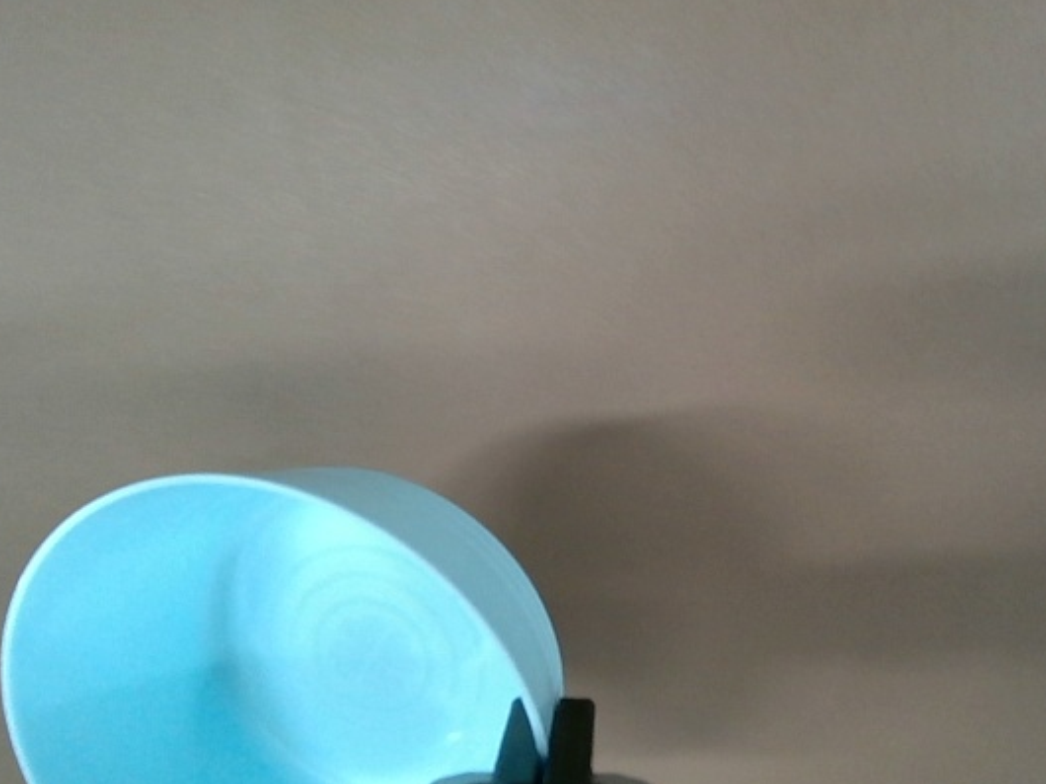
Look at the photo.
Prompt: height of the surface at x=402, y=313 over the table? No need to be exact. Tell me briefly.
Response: Measured up from the table, the surface at x=402, y=313 is at 0 cm.

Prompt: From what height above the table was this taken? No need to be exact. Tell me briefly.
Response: The camera is 22 cm above the table.

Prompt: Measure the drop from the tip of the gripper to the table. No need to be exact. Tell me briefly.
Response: The tool tip's height over the table is 9 cm.

